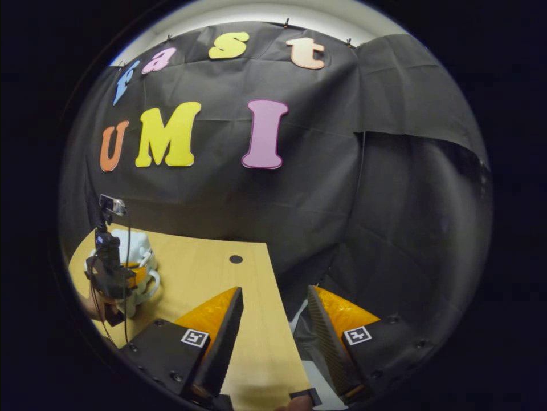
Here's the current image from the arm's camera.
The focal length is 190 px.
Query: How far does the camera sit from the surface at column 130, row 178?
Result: 26.9 inches
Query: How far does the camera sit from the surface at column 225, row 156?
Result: 28.2 inches
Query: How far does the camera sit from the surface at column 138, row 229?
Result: 29.8 inches
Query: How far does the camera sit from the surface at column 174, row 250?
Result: 27.4 inches
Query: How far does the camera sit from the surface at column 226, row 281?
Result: 23.1 inches
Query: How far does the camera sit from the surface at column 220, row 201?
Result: 30.5 inches
